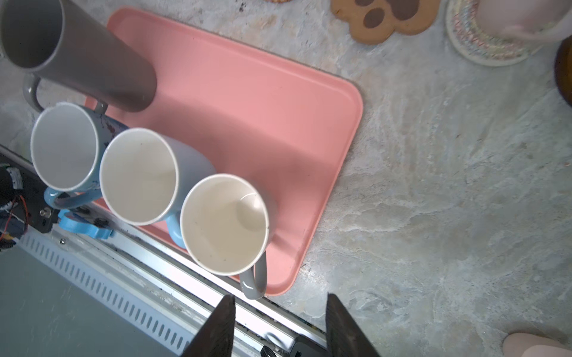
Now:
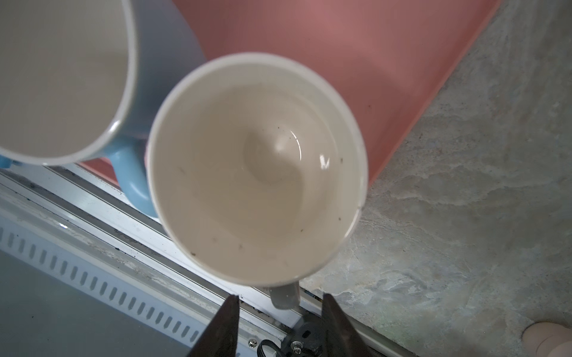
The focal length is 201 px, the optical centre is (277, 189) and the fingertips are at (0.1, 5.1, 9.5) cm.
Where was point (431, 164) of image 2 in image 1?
[360, 205]
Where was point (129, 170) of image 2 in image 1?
[173, 225]
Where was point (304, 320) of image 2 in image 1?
[295, 342]
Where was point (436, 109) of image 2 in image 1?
[351, 170]
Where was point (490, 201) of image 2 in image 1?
[414, 225]
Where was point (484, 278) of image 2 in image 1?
[438, 291]
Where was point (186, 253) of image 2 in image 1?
[200, 264]
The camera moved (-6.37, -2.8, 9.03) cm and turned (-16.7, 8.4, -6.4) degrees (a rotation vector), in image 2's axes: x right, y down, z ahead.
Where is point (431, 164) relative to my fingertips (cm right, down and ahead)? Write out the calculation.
Same point in image 1: (360, 205)
Lens distortion: small
Corrected for the turn = (360, 205) rotated by (16.7, -8.4, 6.4) degrees = (329, 154)
Parallax in x = 329 - 431 = -102 px
Pixels from centre = 329 - 277 = 52 px
Depth = (focal length × move right - pixels from centre × move ahead) / parallax = (201 × (-6.37) - 52 × 9.03) / (-102) = (-1280.37 - 469.56) / (-102) = -1749.93 / (-102) = 17.2 cm
Right of the camera = (x - centre x) × depth / focal length = (431 - 277) × 17.2 / 201 = 13.2 cm
Down from the camera = (y - centre y) × depth / focal length = (164 - 189) × 17.2 / 201 = -2.1 cm
Offset = (right, down, depth) - fingertips = (13.2, -2.1, 17.2) - (0.1, 5.1, 9.5) = (13.1, -7.2, 7.7) cm
Between the fingers? no
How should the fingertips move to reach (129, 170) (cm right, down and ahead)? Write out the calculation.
Same point in image 1: (173, 225)
Lens distortion: small, but non-square pixels can throw off triangulation
Estimated depth ≈ 8.4 cm
Right of the camera = (x - centre x) × depth / focal length = (129 - 277) × 8.4 / 201 = -6.2 cm
Down from the camera = (y - centre y) × depth / focal length = (170 - 189) × 8.4 / 201 = -0.8 cm
Offset = (right, down, depth) - fingertips = (-6.2, -0.8, 8.4) - (0.1, 5.1, 9.5) = (-6.3, -5.9, -1.1) cm
Between the fingers? no
